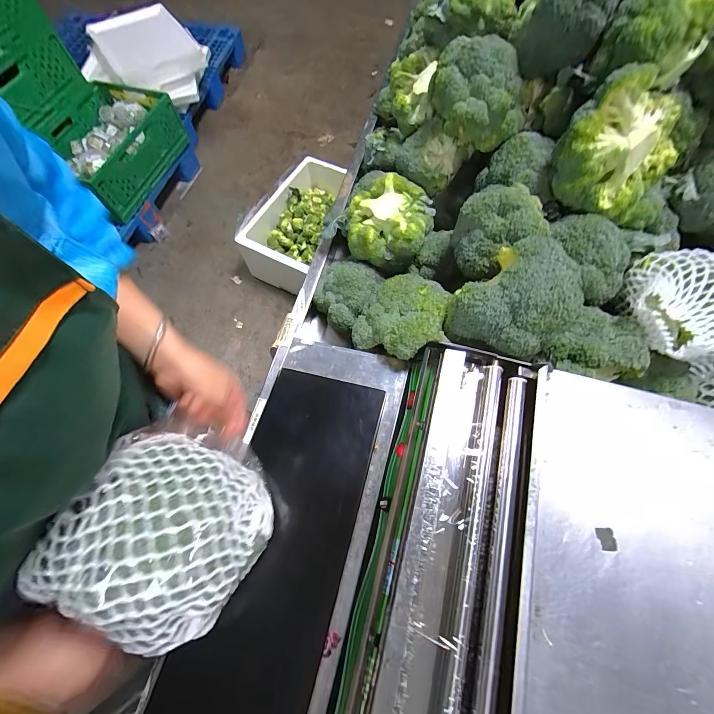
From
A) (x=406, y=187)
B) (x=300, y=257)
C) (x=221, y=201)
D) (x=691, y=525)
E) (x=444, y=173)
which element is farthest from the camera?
(x=221, y=201)

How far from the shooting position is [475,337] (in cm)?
32.5

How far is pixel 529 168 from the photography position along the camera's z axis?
430 millimetres

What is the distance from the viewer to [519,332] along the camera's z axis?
300 millimetres

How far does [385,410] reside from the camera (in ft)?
1.156

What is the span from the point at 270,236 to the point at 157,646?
1.421 meters

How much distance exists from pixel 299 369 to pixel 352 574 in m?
0.207

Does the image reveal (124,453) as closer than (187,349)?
Yes

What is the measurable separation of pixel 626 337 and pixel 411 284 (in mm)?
224

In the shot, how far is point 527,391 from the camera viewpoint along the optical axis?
0.991 feet

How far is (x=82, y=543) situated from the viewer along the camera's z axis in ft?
0.739

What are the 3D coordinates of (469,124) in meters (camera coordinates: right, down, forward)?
(0.142, -0.294, 0.422)

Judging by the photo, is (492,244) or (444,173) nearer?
(492,244)

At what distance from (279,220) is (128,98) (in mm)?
916

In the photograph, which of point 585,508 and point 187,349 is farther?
point 187,349

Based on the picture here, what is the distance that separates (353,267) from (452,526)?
33.1cm

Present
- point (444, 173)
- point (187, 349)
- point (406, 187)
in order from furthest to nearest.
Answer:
point (444, 173) > point (406, 187) > point (187, 349)

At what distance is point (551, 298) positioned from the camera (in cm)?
28.9

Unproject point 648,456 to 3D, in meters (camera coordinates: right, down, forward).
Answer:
(0.243, 0.083, 0.278)

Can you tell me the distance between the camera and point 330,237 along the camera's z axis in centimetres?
51.3

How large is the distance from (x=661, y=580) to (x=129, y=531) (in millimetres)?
378

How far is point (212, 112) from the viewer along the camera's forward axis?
198.7 centimetres

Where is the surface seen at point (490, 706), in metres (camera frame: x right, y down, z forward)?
(0.088, 0.231, 0.221)
